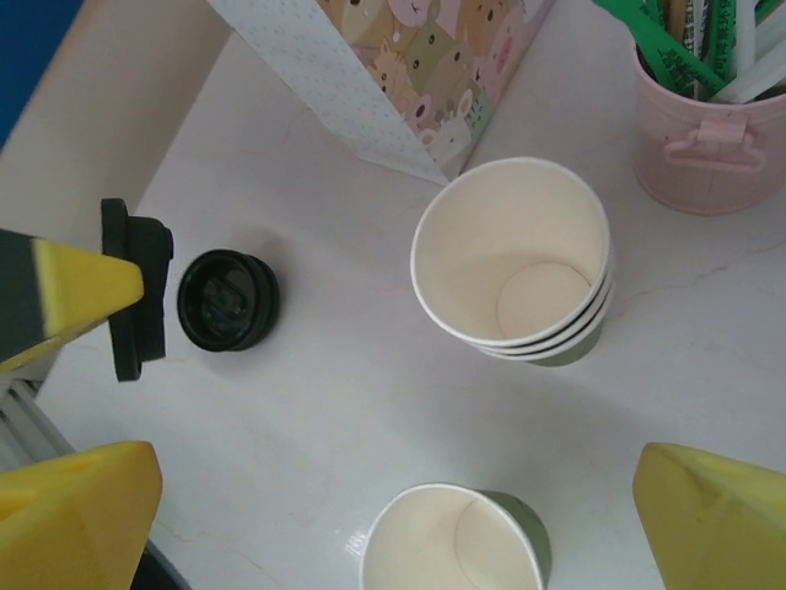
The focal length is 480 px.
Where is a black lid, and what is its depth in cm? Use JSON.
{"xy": [227, 295], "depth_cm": 43.6}
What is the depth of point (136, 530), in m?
0.088
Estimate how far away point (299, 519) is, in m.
0.378
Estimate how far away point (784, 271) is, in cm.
28.3
